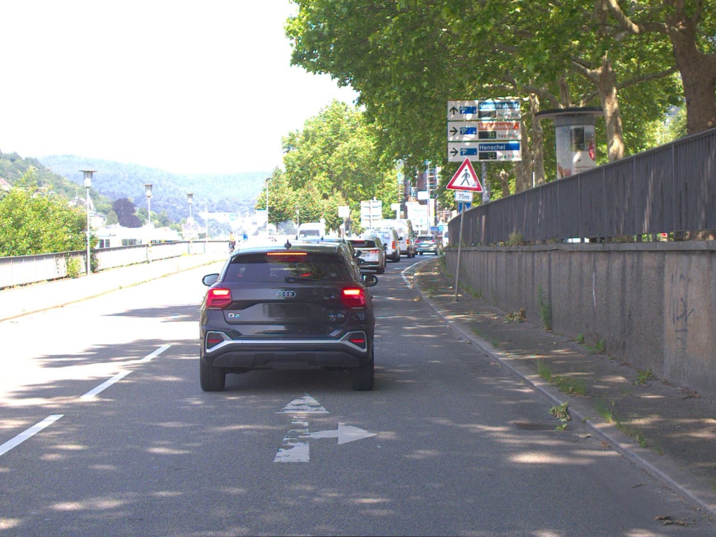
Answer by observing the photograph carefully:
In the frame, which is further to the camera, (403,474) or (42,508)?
(403,474)

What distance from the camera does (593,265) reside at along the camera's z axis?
67.7 ft

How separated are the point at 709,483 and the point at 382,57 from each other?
31425mm

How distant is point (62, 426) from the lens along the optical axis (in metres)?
12.5

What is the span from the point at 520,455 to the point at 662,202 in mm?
6546

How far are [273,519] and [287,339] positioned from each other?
21.5 feet

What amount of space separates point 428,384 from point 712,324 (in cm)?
349

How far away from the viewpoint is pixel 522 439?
11.8 m

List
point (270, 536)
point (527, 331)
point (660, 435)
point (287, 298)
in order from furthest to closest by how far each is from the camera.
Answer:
point (527, 331), point (287, 298), point (660, 435), point (270, 536)

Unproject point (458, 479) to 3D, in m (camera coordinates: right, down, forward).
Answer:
(0.64, 1.34, 9.78)

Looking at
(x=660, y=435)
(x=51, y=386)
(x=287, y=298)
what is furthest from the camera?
(x=51, y=386)

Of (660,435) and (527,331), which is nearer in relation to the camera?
(660,435)

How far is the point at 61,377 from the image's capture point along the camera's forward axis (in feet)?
56.6

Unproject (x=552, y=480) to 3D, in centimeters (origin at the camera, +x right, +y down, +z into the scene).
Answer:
(124, 134, 976)

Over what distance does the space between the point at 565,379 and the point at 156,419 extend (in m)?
4.61

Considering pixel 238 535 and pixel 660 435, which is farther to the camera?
pixel 660 435

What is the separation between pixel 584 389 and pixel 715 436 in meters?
3.18

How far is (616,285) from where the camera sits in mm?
18792

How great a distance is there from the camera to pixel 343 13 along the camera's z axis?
38.3 m

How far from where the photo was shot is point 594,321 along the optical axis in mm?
20377

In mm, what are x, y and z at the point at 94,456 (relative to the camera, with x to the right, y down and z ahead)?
(-1861, 1320, 10828)

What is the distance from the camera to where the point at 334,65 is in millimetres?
38514

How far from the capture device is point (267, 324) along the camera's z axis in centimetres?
1489
